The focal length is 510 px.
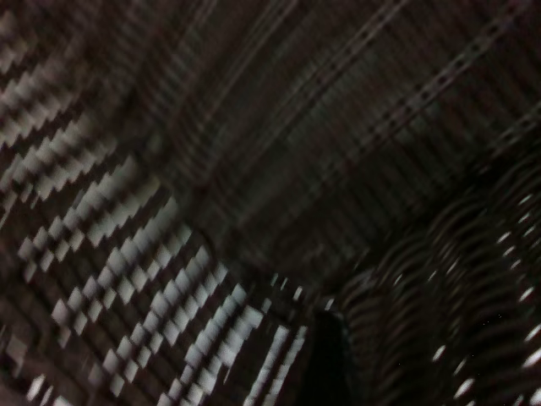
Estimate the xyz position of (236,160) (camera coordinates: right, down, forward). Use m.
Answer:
(-0.012, -0.019, 0.208)

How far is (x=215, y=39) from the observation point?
19.3 centimetres

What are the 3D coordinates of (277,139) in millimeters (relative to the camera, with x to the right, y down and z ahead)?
(4, -26, 198)

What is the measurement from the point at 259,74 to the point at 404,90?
0.053 metres

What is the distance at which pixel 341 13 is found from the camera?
17.3 cm

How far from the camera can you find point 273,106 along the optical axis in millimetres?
194

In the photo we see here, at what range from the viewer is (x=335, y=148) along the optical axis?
19.0 centimetres

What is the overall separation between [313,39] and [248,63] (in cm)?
2.7

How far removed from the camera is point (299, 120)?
0.629 ft

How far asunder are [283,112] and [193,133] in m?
0.041

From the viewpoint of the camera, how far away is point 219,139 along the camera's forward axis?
8.16 inches

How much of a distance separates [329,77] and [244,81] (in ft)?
0.108

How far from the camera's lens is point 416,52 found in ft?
0.553

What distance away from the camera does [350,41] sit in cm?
17.5

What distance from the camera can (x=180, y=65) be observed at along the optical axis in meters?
0.202

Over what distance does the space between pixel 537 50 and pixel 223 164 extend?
117 mm

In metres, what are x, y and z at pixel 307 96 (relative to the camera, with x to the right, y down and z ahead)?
(0.015, -0.040, 0.187)
